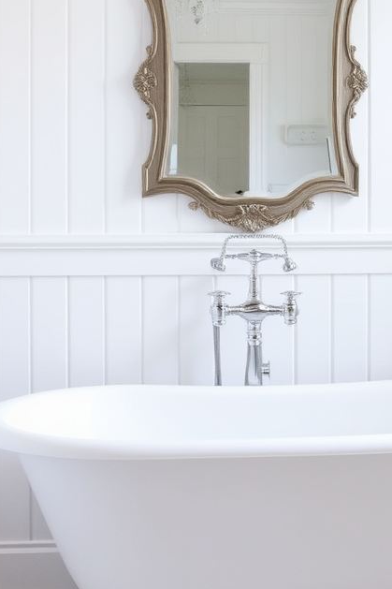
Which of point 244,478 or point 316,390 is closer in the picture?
point 244,478

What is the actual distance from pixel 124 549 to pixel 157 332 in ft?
2.97

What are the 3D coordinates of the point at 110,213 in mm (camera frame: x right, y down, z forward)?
(-264, -257, 3031)

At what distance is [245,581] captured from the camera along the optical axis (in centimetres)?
228

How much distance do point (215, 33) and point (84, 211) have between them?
691mm

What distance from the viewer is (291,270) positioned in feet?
9.66

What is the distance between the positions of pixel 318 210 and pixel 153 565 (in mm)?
1245

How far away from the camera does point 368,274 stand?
303cm

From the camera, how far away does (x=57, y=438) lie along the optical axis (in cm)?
221

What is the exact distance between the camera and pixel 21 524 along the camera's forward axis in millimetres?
3115

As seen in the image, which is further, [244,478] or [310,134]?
[310,134]

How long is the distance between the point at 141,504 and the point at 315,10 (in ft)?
5.30

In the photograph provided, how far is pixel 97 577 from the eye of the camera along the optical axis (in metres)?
2.36

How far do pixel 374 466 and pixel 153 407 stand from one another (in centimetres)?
87

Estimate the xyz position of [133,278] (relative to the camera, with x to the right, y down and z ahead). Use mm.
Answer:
(-194, -52, 3044)

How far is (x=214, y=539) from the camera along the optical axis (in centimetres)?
224

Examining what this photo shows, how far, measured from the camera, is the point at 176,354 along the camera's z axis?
10.1 ft

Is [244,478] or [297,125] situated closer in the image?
[244,478]

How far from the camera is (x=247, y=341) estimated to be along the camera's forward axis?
9.96 ft

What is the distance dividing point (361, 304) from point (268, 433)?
1.70 feet

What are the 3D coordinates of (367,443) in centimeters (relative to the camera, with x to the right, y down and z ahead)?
(38, 33, 213)
